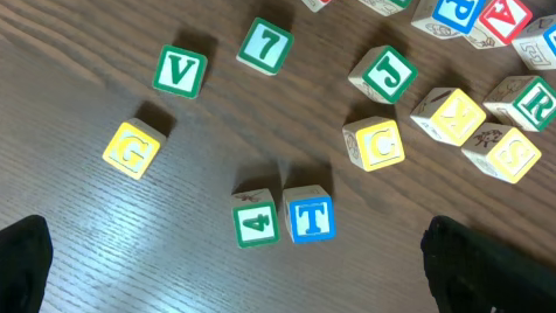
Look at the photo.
### If the jaws kept going straight ahead, would they pass within 5 centimeters of the B-sided cube at column 383, row 75?
no

### Please report the left/right offset of the yellow cube at column 136, row 143 from the gripper. (Unit: cm) Count right as positive.
-6.6

### Is the B-sided cube at column 383, row 75 still farther away than 7 centimeters along the line the tool tip is pointing?
yes

